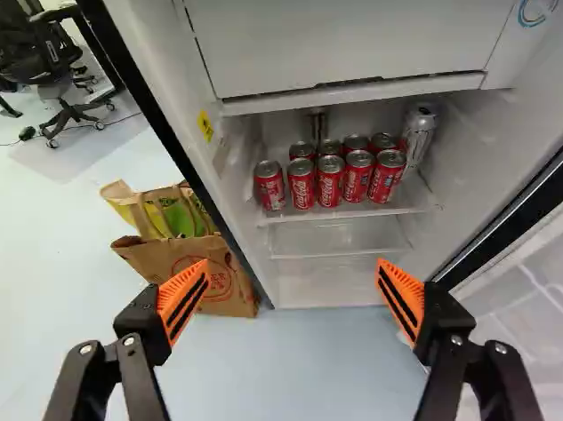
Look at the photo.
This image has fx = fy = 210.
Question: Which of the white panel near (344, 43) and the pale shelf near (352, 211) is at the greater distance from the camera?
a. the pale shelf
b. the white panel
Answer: a

